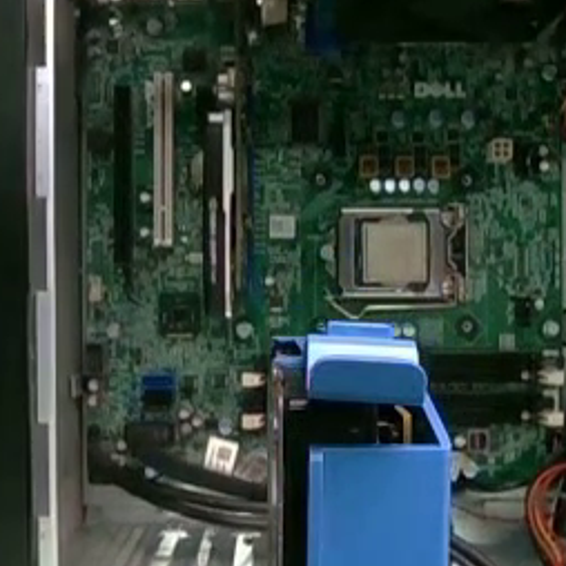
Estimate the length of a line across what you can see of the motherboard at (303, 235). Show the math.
Real size ≈ 24.3 cm
Endpoints: (85, 235), (562, 235)
Size in the image = 562 - 85 = 477 px
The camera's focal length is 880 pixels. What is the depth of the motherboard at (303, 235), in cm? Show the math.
Depth = focal length · real size / size in the image = 880 · 24.3 / 477 = 44.8 cm
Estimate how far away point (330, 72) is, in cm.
44.7
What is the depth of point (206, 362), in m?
0.446
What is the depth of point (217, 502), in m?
0.377
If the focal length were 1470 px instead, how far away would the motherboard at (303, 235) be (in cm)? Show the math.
Depth = focal length · real size / size in the image = 1470 · 24.3 / 477 = 74.9 cm
